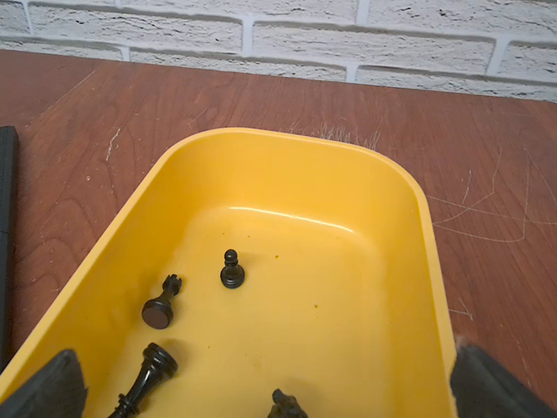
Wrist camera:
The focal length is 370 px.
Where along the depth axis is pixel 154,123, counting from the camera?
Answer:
Depth: 393 mm.
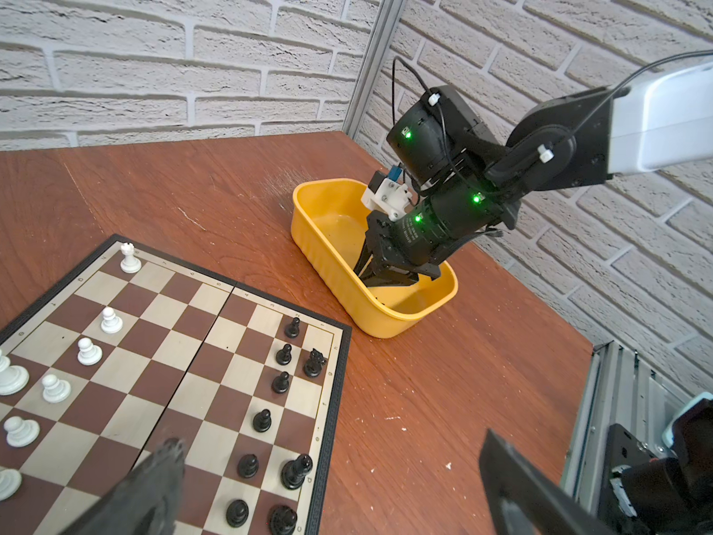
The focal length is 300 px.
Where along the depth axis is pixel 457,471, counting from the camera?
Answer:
Depth: 320 mm.
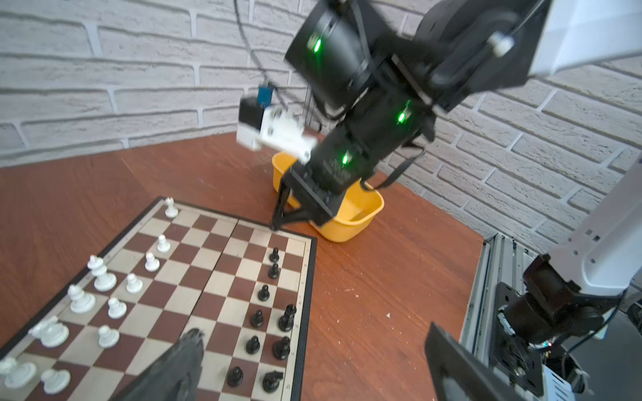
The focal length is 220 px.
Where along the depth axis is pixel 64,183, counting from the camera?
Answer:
Depth: 389 mm.
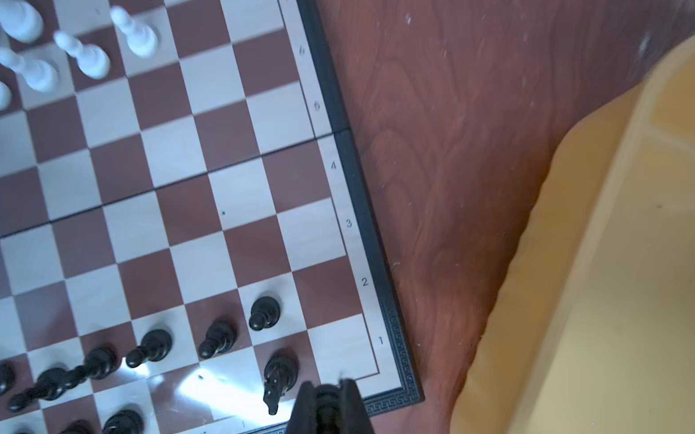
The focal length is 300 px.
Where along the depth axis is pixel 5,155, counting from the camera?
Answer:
Depth: 160 mm.
